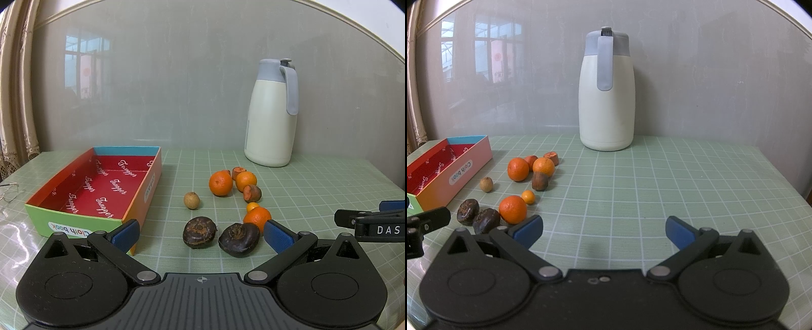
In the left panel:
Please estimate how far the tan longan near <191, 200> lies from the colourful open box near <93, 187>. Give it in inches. around 7.9 in
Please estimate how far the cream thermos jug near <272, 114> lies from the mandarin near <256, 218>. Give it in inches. around 10.6 in
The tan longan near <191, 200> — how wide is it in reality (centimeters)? around 2.4 cm
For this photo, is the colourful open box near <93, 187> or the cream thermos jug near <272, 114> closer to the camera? the colourful open box
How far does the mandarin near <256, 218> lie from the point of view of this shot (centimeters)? around 23.0 cm
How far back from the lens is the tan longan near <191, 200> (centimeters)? around 28.5 cm
